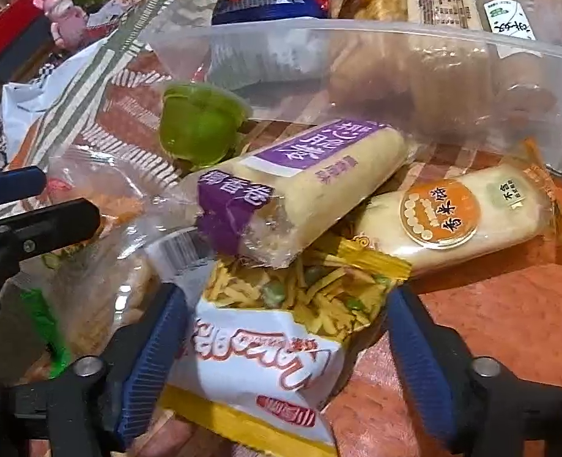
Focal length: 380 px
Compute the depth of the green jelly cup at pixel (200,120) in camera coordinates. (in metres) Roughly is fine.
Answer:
I'd estimate 0.19 m.
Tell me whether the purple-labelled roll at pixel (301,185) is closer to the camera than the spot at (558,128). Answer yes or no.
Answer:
yes
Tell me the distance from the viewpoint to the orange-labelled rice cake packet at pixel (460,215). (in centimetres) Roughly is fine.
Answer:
Its depth is about 13 cm.
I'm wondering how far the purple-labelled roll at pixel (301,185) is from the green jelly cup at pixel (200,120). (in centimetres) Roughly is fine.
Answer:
Approximately 11 cm.
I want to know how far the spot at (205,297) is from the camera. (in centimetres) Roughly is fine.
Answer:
12 cm or so.
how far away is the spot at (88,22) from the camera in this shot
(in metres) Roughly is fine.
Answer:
Estimated at 0.90 m.
